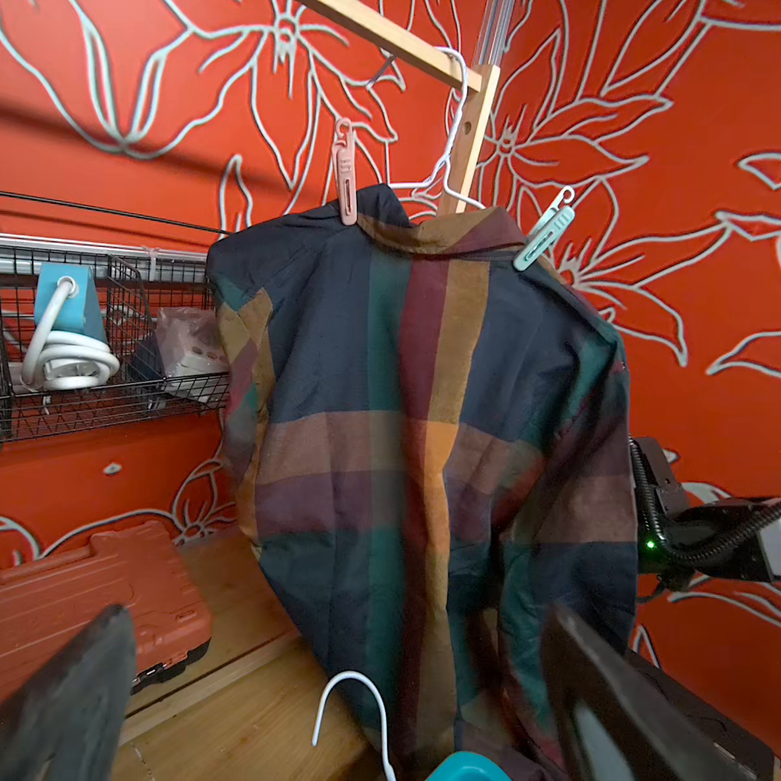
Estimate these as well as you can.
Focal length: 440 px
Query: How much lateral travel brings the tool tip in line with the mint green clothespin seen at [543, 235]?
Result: 17.1 cm right
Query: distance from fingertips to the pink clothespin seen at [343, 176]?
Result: Roughly 31.6 cm
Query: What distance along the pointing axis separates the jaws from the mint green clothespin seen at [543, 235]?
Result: Roughly 31.7 cm
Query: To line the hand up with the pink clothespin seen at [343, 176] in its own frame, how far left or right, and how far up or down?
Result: 0.3 cm right, then 6.5 cm up
